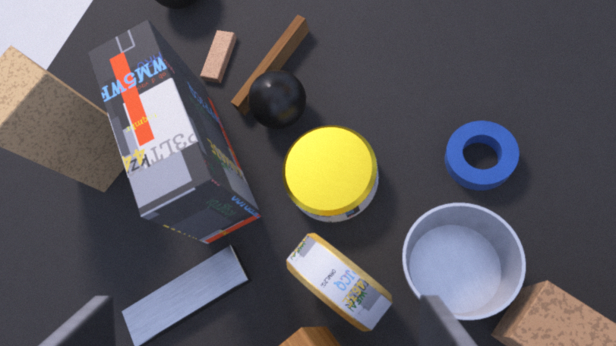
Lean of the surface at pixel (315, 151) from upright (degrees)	90
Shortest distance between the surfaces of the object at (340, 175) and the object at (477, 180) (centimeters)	6
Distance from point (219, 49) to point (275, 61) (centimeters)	7
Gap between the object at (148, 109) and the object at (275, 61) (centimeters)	2
